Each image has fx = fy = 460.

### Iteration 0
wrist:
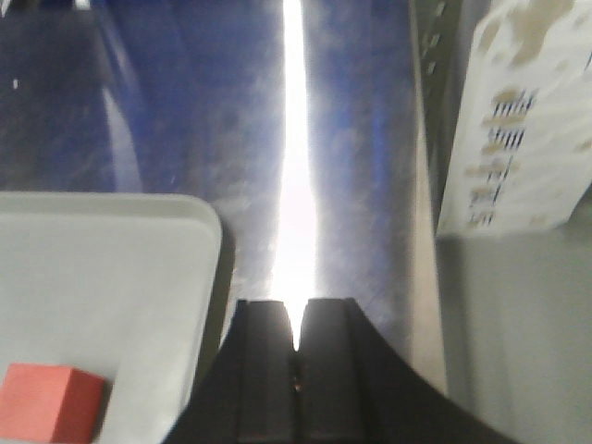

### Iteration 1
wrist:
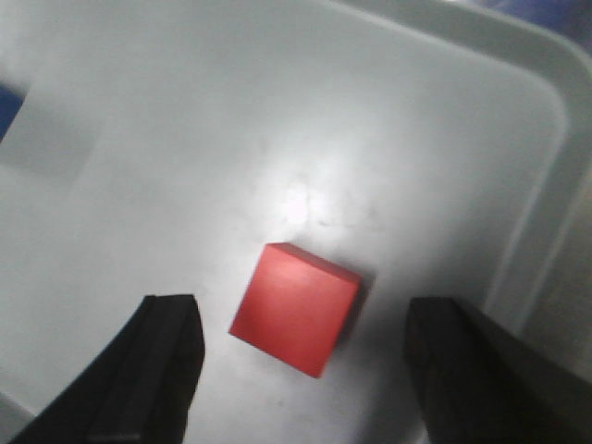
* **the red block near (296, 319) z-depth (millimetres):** 166
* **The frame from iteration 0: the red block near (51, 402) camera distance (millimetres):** 232
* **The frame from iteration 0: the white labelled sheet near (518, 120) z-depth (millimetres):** 798
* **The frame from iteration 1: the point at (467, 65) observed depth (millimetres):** 190
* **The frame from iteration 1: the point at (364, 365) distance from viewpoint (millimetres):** 193
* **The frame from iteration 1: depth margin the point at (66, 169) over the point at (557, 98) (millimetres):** 49
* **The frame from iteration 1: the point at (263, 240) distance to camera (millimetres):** 208
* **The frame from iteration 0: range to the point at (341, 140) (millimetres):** 322
